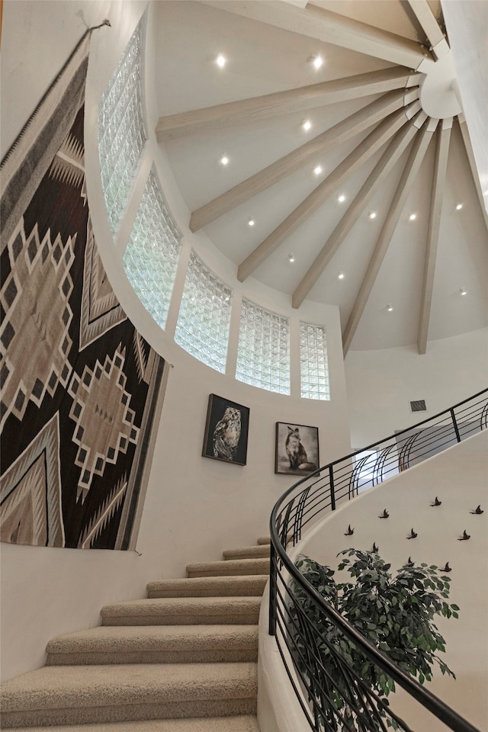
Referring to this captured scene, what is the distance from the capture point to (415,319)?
8.55 meters

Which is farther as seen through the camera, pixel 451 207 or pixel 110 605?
pixel 451 207

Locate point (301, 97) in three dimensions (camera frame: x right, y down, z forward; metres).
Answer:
(0.73, -3.40, 4.80)

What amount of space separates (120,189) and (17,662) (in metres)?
4.05

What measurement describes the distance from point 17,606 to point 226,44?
19.3 ft

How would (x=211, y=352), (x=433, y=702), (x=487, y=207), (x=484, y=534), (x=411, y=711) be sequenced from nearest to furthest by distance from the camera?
(x=433, y=702)
(x=487, y=207)
(x=411, y=711)
(x=484, y=534)
(x=211, y=352)

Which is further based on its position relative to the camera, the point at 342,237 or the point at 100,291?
the point at 342,237

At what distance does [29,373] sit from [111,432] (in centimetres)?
121

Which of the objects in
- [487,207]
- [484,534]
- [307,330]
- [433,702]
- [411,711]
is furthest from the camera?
[307,330]

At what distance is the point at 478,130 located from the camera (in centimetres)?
264

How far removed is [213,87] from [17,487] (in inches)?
201

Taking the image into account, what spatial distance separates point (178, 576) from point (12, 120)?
4152 mm

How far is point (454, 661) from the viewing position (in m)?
3.36

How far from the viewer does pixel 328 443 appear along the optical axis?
6.29 meters

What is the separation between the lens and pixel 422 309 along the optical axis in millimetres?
7824

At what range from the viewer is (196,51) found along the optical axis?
4.55 m

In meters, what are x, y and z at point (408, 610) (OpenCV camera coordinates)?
(0.98, 1.46, 2.26)

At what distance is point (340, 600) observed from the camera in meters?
2.43

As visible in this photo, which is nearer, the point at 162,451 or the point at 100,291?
the point at 100,291

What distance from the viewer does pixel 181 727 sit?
5.78 feet

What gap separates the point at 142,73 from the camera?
14.2 ft

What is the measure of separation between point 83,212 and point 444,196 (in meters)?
6.15

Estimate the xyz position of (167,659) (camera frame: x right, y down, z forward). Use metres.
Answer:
(-0.47, 1.79, 2.31)
